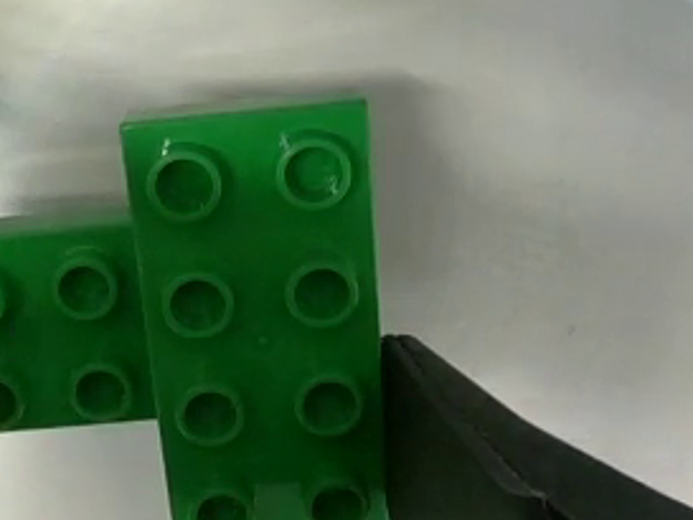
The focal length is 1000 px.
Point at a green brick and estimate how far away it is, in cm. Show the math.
Pixel: (255, 229)
Edges: (149, 333), (377, 313)
Apparent size = sqrt((377 - 149)^2 + (333 - 313)^2) = 229 px
Physical size: about 3.0 cm
Distance = focal length * physical size / apparent size = 1000 * 3.0 / 229 = 13.1 cm
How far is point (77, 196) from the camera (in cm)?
16.8
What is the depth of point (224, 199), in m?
0.13
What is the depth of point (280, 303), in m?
0.13
